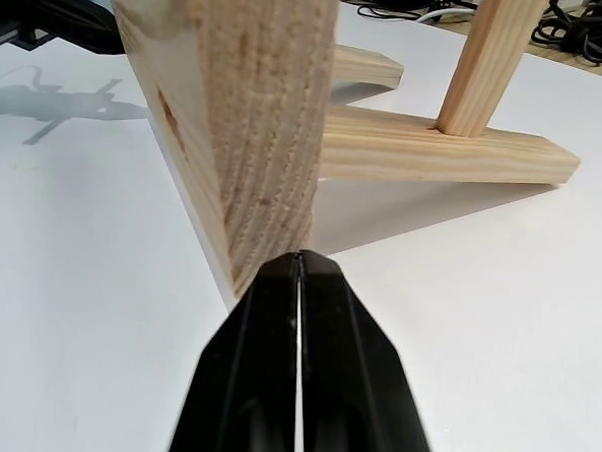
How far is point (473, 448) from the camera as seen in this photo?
11.0cm

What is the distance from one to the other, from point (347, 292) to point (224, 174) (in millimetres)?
47

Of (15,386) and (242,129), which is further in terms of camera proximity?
(15,386)

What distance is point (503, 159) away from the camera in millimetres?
173

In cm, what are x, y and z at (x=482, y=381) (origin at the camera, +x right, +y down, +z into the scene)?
(7.5, 6.5, 12.6)

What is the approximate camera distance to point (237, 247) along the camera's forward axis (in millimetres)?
106

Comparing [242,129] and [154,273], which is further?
[154,273]

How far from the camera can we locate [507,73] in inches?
5.71

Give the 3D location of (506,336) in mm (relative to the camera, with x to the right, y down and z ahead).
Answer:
(93, 50, 139)

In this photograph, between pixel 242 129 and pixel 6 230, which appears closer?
pixel 242 129

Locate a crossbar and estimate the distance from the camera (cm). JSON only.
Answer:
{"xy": [491, 48], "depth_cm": 13.6}

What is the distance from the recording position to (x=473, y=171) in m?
0.168

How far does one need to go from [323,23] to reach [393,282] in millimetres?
123

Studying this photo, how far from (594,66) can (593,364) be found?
43.1 cm

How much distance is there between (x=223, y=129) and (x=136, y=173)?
0.179 meters

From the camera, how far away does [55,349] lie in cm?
13.7

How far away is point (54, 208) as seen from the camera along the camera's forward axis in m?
0.203

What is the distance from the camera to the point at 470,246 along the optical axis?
0.177 meters
